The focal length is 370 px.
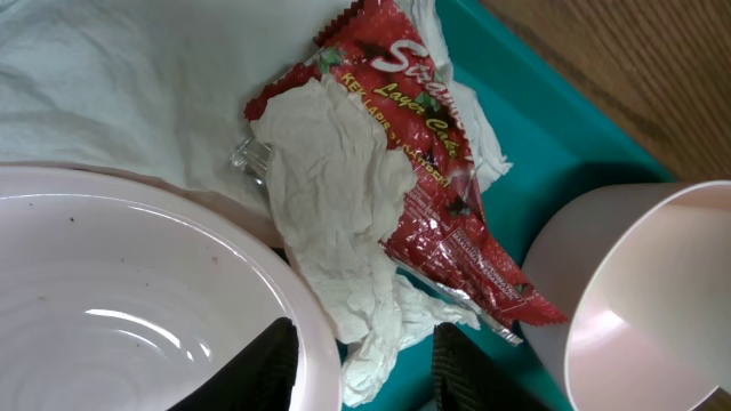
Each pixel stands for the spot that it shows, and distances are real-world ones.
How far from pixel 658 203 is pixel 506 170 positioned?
5.8cm

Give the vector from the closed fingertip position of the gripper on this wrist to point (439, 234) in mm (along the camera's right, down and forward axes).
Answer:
(27, -24, 40)

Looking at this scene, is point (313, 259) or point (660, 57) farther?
point (660, 57)

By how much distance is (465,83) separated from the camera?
0.497 ft

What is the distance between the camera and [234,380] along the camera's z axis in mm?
62

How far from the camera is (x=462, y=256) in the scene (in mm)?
138

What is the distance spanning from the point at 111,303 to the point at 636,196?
20.8cm

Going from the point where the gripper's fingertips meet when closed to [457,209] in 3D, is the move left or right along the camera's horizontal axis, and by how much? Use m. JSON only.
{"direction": "right", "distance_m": 0.034}

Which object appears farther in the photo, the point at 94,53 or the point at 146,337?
the point at 146,337

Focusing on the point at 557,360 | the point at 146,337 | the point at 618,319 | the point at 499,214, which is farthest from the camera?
the point at 618,319

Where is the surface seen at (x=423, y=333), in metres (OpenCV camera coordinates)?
(0.025, 0.056, 0.163)

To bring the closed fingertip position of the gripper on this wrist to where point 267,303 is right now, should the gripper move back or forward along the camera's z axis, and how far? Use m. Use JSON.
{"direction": "forward", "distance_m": 0.039}

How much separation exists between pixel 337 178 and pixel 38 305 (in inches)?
4.21

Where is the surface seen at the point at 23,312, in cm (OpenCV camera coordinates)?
(-11.4, 3.5, 12.1)

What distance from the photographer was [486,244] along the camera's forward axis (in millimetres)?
140

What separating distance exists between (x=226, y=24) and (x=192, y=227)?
66 millimetres

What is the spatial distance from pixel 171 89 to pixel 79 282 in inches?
2.80

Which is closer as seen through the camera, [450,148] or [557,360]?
[450,148]

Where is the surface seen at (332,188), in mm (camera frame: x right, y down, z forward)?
(-12, -6, 126)

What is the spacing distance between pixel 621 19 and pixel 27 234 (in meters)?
0.248

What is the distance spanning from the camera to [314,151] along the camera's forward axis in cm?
12.4

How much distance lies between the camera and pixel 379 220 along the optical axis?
13.0 centimetres

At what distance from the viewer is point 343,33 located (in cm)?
11.7

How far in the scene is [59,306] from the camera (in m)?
0.123

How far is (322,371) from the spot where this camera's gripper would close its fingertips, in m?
0.063

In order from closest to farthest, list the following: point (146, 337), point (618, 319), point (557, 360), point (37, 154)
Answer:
point (37, 154) → point (146, 337) → point (557, 360) → point (618, 319)

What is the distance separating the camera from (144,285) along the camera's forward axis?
5.04 inches
